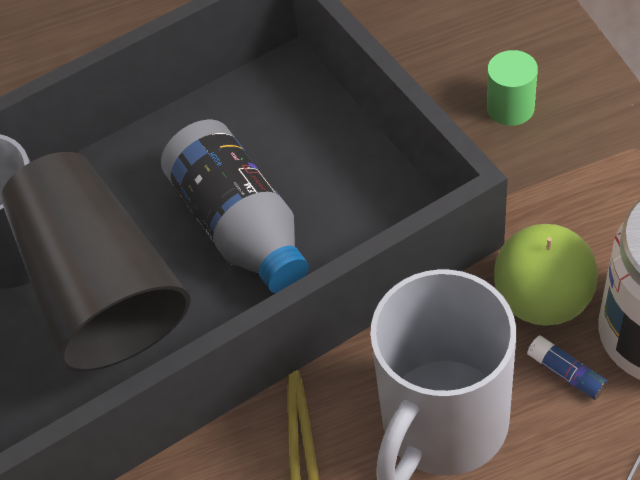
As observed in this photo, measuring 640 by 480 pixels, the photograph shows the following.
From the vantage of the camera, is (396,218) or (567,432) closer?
(567,432)

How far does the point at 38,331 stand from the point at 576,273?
35.2 centimetres

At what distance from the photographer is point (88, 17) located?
3.023ft

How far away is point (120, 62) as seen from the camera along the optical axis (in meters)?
0.80

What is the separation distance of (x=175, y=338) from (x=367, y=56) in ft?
0.75

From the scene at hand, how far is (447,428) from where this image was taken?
61.4cm

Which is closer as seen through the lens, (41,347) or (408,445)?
(408,445)

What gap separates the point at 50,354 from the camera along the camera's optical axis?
0.74 metres

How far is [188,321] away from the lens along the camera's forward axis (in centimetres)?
74.4

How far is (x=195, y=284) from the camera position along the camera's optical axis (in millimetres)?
760

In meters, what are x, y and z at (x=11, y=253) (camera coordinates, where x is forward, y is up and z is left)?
(0.745, -0.009, 0.203)

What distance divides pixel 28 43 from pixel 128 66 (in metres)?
0.15

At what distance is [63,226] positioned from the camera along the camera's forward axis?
644 millimetres

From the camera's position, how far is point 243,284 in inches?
29.75

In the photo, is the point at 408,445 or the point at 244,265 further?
the point at 244,265

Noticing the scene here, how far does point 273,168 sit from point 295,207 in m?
0.04

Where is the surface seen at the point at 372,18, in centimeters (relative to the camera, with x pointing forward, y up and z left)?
(88.7, 17.4, -4.1)
